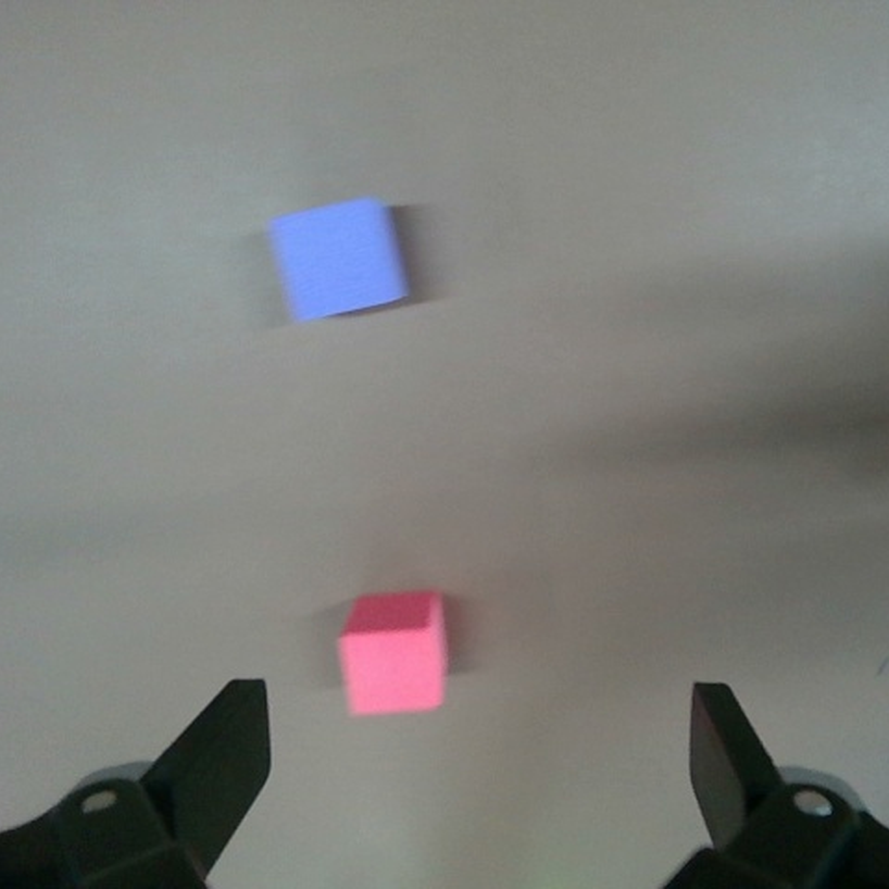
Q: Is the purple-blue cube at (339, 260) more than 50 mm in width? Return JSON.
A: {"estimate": true}
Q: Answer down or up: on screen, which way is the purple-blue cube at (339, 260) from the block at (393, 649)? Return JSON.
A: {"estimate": "up"}
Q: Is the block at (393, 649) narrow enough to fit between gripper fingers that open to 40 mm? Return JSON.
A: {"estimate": false}
